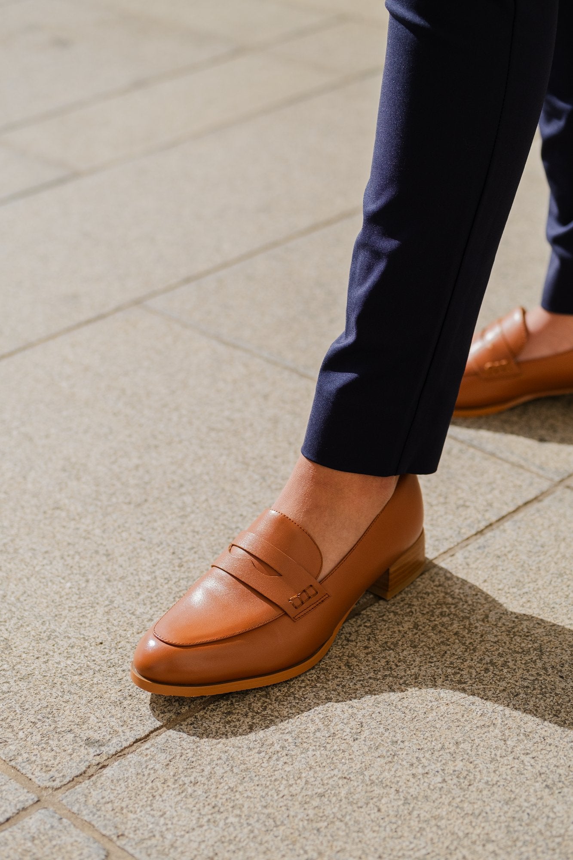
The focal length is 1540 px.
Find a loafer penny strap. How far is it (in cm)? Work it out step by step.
Location: (268, 585)
Opposite edges: (229, 547), (319, 602)
Span in pixels = √((319 − 229)² + (602 − 547)²) = 105 px
True span ≈ 7.1 cm
Depth = focal length × true span / span in pixels = 1540 × 7.1 / 105 = 104.1 cm
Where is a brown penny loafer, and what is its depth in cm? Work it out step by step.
Location: (276, 601)
Opposite edges: (134, 681), (421, 518)
Span in pixels = √((421 − 134)² + (681 − 518)²) = 330 px
True span ≈ 21.9 cm
Depth = focal length × true span / span in pixels = 1540 × 21.9 / 330 = 102.2 cm
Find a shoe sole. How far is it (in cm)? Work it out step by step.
Location: (378, 587)
Opposite edges: (157, 693), (425, 561)
Span in pixels = √((425 − 157)² + (693 − 561)²) = 299 px
True span ≈ 21.2 cm
Depth = focal length × true span / span in pixels = 1540 × 21.2 / 299 = 109.2 cm
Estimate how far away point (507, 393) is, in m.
1.335
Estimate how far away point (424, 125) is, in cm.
97.2
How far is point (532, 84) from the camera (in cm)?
97.6
